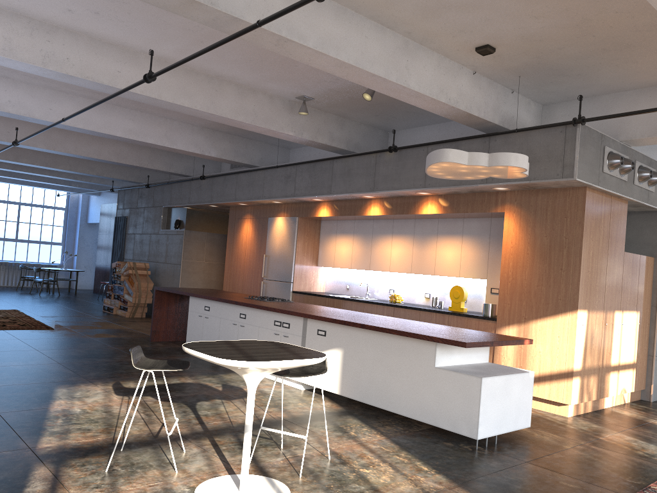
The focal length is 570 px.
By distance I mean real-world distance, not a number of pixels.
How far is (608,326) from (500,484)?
371 cm

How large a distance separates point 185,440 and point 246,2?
3.63 meters

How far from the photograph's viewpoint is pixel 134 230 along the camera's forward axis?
15253 mm

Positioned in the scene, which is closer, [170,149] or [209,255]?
[170,149]

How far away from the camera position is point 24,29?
20.0 ft

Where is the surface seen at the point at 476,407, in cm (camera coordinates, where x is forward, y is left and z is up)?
(507, -111, -133)

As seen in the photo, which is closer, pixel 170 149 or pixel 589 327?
pixel 589 327

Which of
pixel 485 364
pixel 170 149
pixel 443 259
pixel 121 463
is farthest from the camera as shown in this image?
pixel 170 149

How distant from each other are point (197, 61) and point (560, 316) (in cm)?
544

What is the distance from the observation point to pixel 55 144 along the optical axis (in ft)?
38.1

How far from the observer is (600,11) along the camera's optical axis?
16.4ft

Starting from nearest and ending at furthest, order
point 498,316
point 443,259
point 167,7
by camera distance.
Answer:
point 167,7, point 498,316, point 443,259

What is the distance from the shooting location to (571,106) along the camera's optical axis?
745 cm

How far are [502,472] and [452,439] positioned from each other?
87cm

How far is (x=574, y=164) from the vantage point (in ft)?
20.5

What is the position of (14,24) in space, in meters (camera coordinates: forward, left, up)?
(6.04, 3.60, 2.49)

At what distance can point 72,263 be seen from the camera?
2147 cm

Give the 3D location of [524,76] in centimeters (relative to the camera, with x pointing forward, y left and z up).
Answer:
(673, -203, 216)

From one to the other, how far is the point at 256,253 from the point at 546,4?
26.1ft

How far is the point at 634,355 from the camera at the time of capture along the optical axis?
7.80 meters

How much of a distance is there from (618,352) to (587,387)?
0.93m

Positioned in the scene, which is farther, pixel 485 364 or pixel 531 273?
pixel 531 273

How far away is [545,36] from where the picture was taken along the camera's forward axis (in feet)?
18.4
